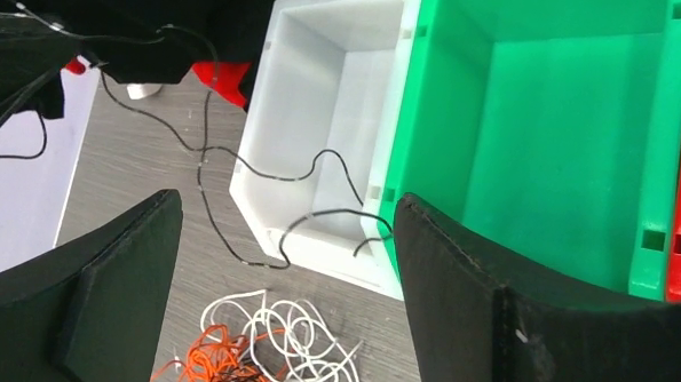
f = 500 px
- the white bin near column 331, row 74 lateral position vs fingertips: 33 mm right
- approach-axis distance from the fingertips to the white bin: 209 mm
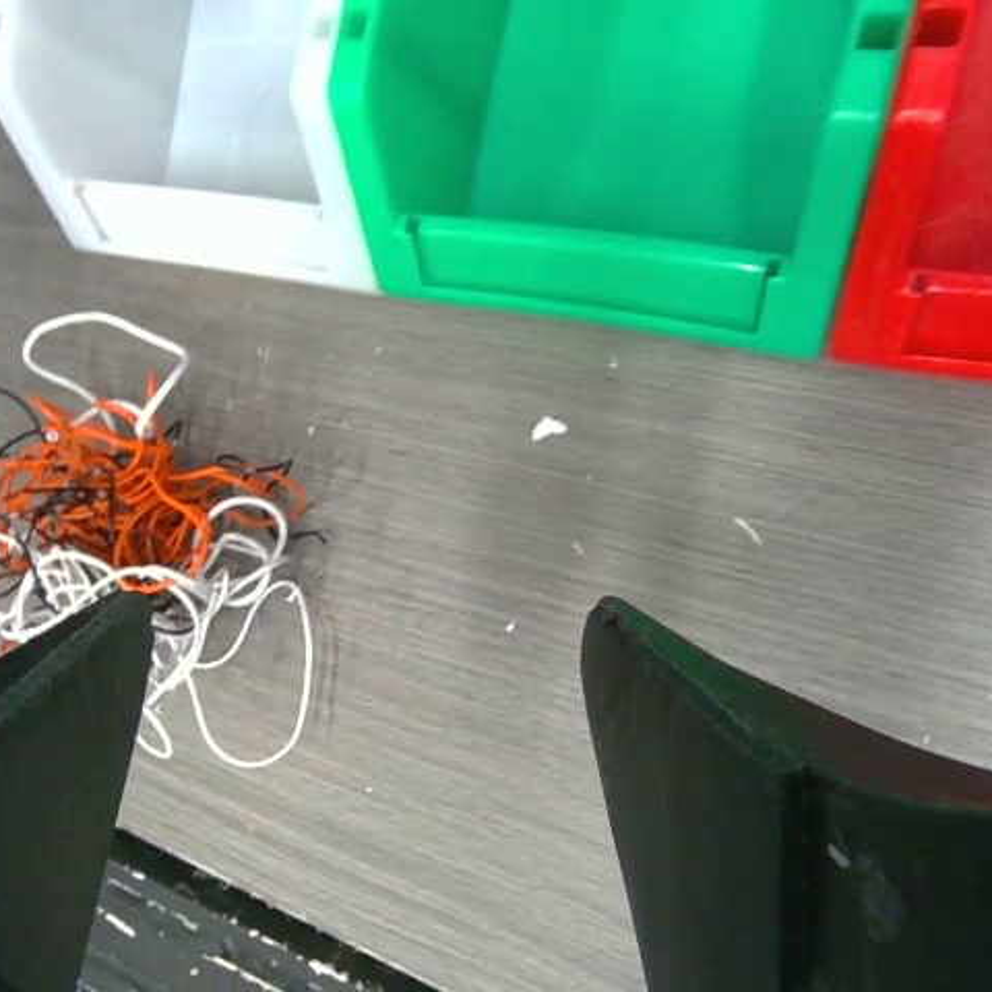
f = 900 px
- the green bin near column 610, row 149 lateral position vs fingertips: 71 mm right
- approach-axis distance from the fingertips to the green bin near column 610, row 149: 164 mm
